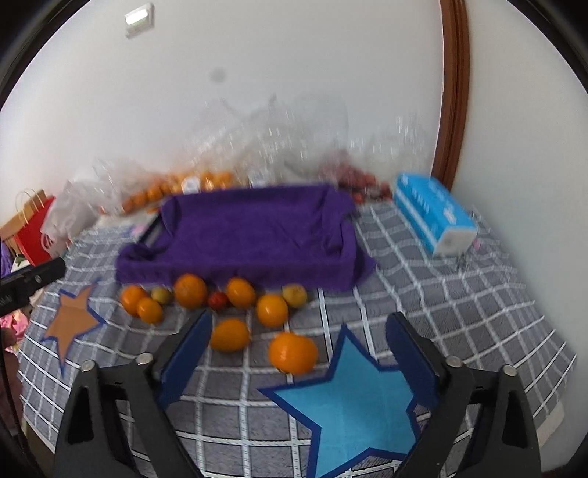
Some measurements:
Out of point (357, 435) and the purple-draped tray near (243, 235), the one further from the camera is the purple-draped tray near (243, 235).
